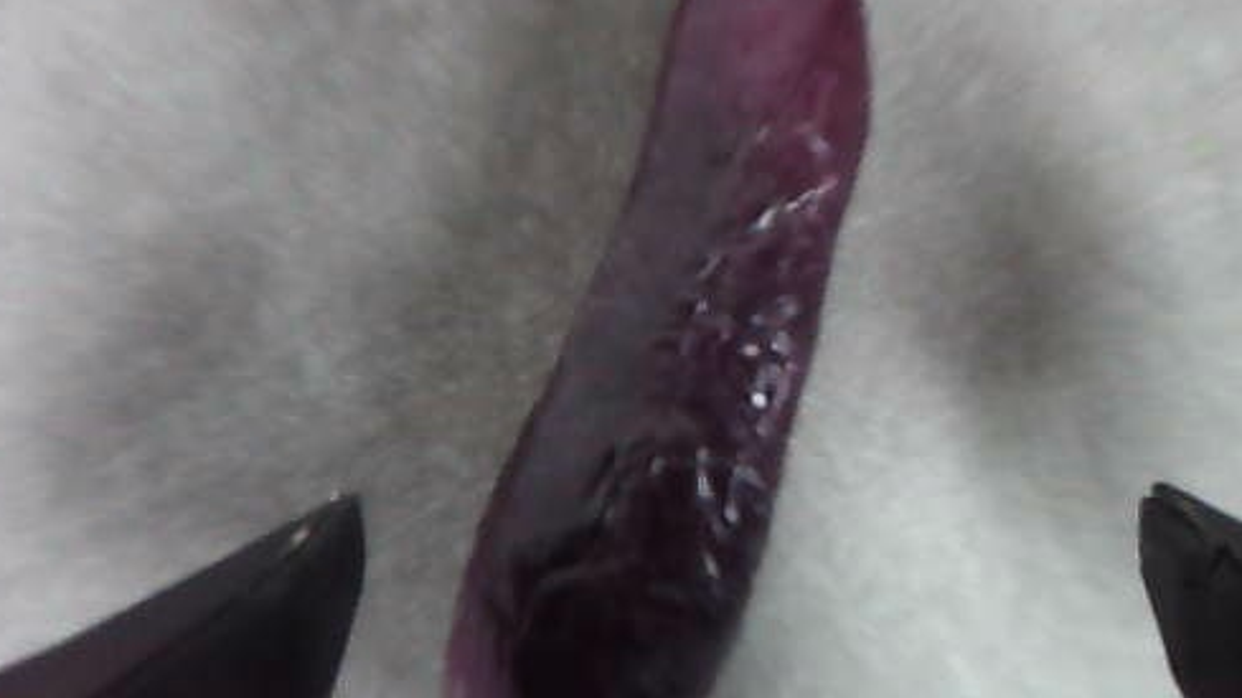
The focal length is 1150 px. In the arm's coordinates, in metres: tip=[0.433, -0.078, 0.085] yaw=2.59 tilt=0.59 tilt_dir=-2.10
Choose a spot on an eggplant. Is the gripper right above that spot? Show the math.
Eggplant: pixel (689, 346)
Spot straight below the gripper: (760, 538)
Offset right in the image: about -0.010 m
Offset up in the image: about 0.027 m
Image right, in the arm's axes = (cos(yaw), sin(yaw)) = (cos(2.59), sin(2.59)) = (-0.852, 0.524)
Image up, in the arm's axes = (-sin(yaw), cos(yaw)) = (-0.524, -0.852)
Move = offset right * image right + offset up * image up = -0.010 * (-0.852, 0.524) + 0.027 * (-0.524, -0.852) = (-0.006, -0.028) m
Goal = tip + move = (0.433, -0.078) + (-0.006, -0.028) = (0.427, -0.106) m
Distance to move = sqrt((-0.006)^2 + (-0.028)^2) = 0.029 m
Lined up (within 0.02 m)? 0.029 >= 0.02, so no
